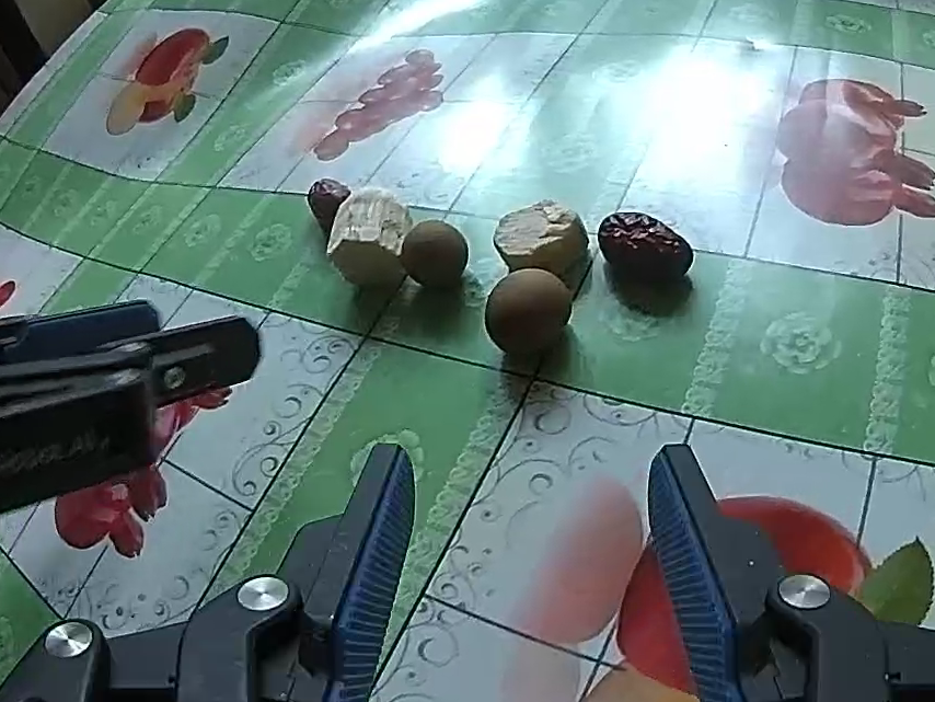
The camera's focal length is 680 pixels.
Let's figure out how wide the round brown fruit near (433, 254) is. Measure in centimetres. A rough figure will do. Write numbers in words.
Two centimetres.

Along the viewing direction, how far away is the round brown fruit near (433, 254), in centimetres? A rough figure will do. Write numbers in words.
Twenty-one centimetres.

